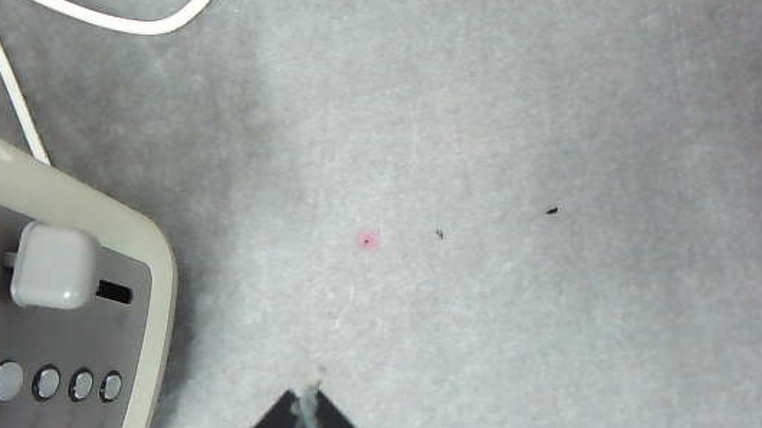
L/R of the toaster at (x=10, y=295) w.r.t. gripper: Left.
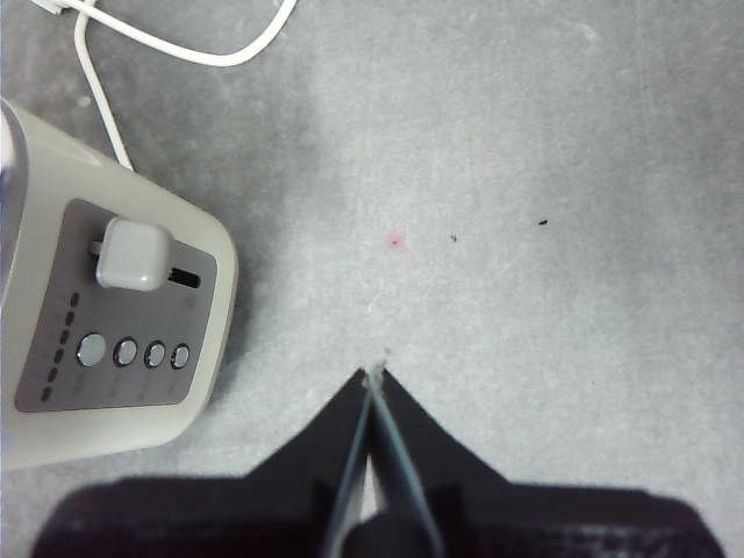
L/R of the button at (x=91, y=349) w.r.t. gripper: Left.
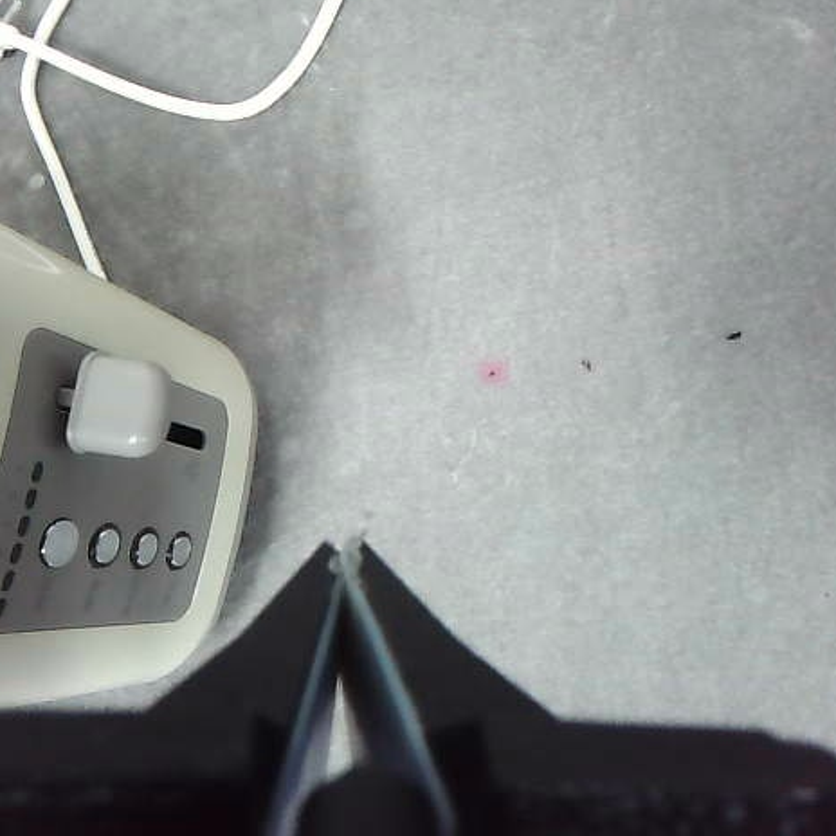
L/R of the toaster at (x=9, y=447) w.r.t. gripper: Left.
